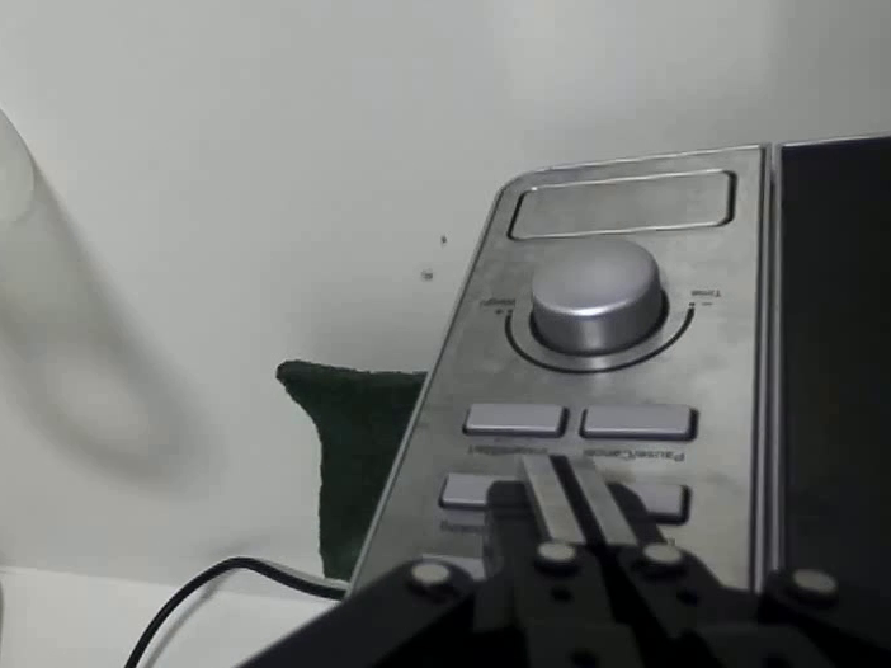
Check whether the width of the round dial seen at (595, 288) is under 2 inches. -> Yes
